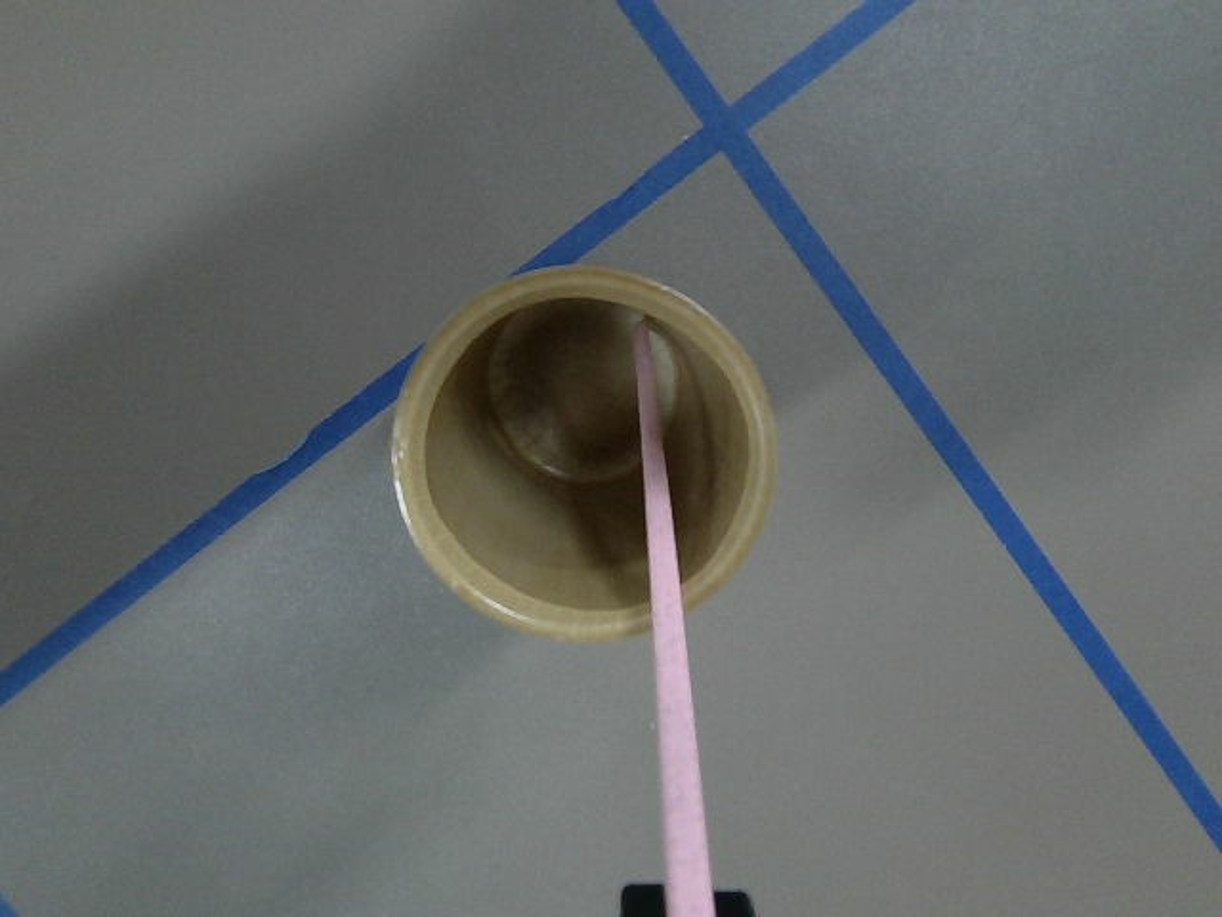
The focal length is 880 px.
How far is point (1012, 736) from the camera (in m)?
0.33
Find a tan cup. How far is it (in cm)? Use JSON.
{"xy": [520, 434], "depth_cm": 27.2}
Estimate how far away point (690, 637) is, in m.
0.33
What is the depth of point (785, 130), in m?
0.30
